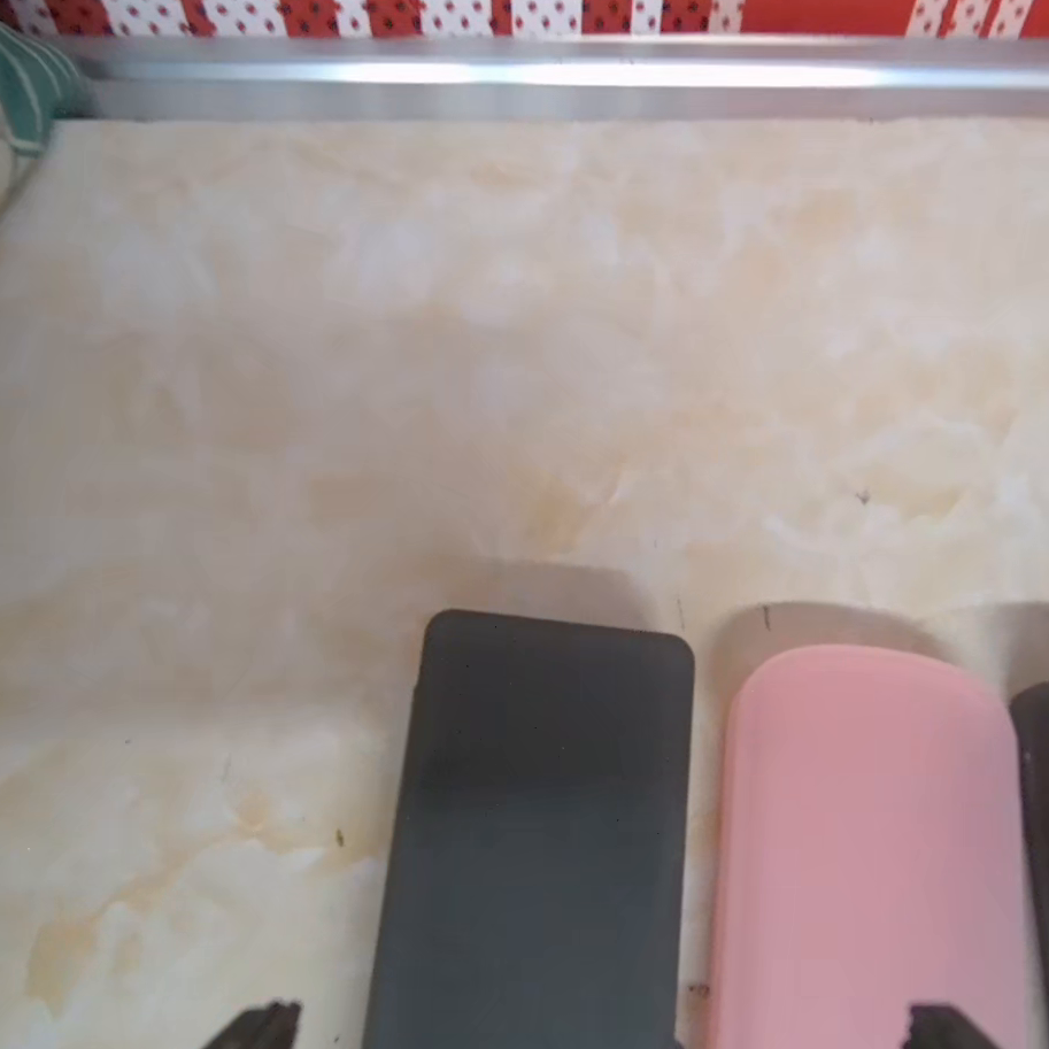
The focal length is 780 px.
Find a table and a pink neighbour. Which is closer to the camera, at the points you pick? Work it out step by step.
Table: pixel (554, 347), depth ≈ 23.5 cm
Pink neighbour: pixel (850, 884), depth ≈ 18.9 cm
Comparison: 18.9 < 23.5
Closer: pink neighbour
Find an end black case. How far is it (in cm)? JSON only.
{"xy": [529, 884], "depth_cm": 17.8}
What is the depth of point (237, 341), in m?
0.228
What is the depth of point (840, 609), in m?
0.222
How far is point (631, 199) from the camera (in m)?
0.251
